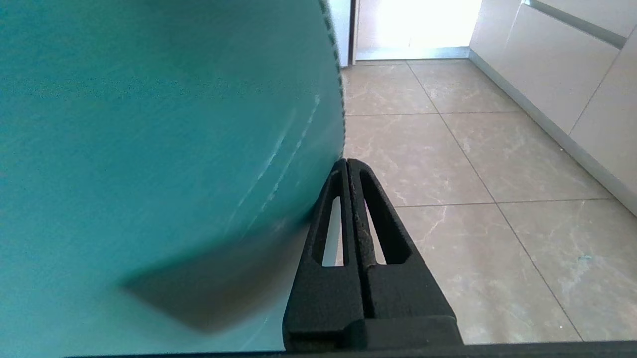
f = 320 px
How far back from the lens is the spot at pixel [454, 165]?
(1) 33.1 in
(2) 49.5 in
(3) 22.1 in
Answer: (2) 49.5 in
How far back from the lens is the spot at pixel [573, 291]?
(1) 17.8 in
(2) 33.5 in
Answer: (2) 33.5 in
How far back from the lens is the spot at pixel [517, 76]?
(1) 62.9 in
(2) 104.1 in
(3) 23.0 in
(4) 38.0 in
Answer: (1) 62.9 in
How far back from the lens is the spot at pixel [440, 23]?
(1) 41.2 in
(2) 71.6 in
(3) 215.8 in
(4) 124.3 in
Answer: (2) 71.6 in
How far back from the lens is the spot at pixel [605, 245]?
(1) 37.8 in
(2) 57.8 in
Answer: (1) 37.8 in
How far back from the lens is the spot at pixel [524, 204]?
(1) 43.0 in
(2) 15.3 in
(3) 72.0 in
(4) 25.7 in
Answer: (1) 43.0 in
